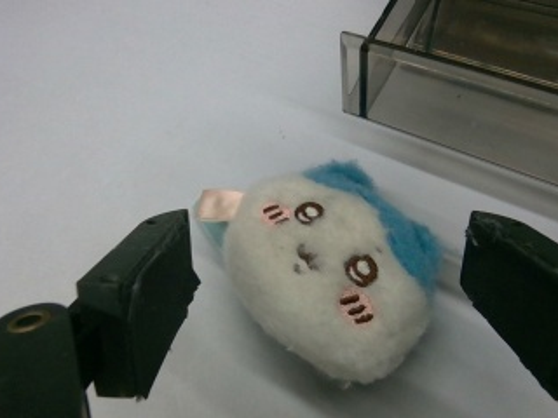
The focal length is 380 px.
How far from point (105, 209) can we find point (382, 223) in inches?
4.41

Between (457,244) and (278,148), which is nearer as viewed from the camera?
(457,244)

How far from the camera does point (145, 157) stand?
16.5 cm

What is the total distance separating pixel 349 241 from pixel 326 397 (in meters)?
0.05

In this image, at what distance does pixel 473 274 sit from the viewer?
9.0 cm

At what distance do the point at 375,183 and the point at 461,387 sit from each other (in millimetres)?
73

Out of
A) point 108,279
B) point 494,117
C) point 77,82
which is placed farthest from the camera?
point 77,82

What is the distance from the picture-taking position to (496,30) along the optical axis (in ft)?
0.46

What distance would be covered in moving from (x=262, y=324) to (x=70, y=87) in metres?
0.17

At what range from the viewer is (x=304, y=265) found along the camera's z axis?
96mm

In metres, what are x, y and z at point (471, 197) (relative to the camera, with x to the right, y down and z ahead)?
(0.070, -0.004, 0.134)

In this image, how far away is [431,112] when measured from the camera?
0.10 m

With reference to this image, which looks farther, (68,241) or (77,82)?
(77,82)

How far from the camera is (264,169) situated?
0.503ft

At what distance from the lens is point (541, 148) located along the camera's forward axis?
90mm

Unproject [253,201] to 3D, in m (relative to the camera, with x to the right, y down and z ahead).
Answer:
(-0.007, -0.002, 0.111)

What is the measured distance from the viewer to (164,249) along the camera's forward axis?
0.08 metres
